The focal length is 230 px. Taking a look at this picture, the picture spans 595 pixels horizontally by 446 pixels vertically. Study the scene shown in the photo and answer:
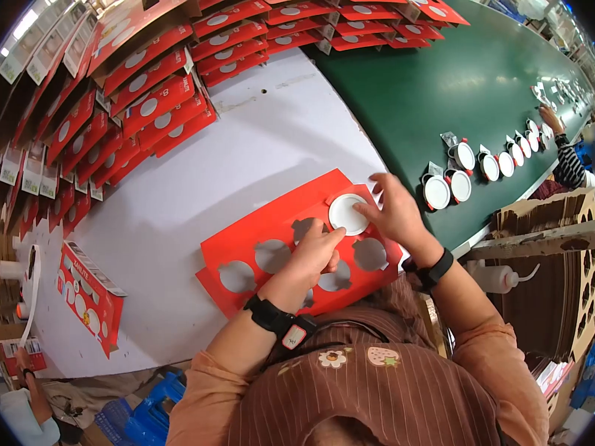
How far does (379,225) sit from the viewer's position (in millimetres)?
360

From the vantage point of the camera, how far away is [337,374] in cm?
20.5

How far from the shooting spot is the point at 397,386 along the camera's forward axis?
173mm

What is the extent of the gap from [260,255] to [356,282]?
0.198 metres

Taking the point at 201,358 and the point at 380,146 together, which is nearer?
the point at 201,358

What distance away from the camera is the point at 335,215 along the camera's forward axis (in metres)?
0.396

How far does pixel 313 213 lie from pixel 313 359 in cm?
24.8

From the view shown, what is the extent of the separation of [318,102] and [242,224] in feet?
1.183

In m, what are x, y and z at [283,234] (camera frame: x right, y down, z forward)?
(-0.025, 0.020, 0.399)

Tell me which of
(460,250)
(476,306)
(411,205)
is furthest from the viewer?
(460,250)

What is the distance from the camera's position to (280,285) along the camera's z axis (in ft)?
1.005

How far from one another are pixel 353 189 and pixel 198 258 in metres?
0.361

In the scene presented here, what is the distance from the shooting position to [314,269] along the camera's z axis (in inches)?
12.82

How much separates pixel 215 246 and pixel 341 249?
22.8cm

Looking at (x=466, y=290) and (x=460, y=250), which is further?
(x=460, y=250)

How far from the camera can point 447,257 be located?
30.4cm

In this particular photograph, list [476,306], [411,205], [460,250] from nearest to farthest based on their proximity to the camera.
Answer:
[476,306]
[411,205]
[460,250]

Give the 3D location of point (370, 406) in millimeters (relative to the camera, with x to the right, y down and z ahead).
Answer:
(70, 175, 158)

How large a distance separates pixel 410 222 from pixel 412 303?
24.6 cm

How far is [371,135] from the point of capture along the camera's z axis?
1.663ft

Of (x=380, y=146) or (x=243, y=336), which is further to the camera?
(x=380, y=146)

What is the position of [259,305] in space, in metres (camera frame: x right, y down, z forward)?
(-0.053, 0.113, 0.298)

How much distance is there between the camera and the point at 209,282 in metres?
0.400
